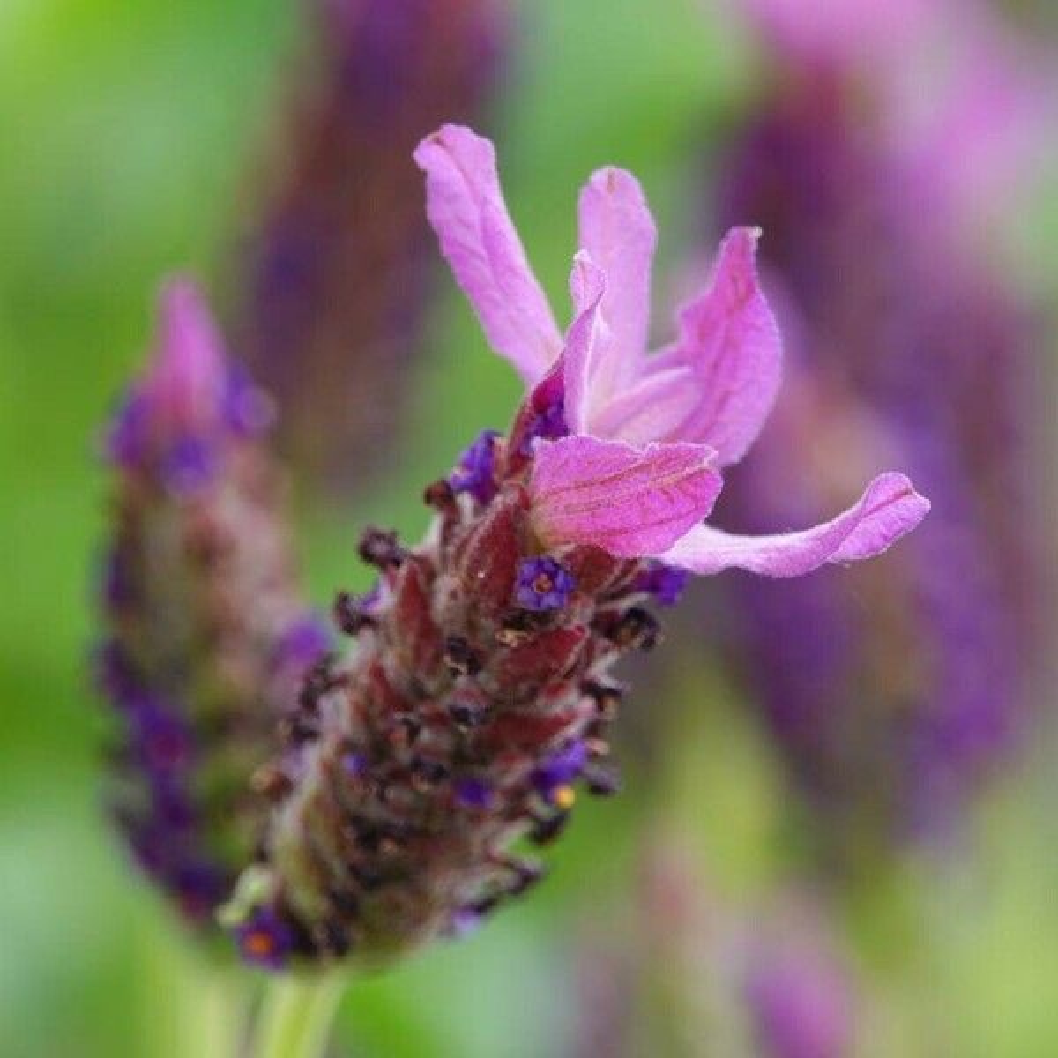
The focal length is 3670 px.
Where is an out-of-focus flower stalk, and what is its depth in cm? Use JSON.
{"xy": [194, 609], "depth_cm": 25.3}
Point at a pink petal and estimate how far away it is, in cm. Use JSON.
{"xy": [808, 543], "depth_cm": 19.3}
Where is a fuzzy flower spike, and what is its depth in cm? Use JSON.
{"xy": [521, 586], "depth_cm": 20.0}
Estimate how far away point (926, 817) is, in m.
0.332
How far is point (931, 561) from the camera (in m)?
0.322
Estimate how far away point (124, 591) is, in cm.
25.3
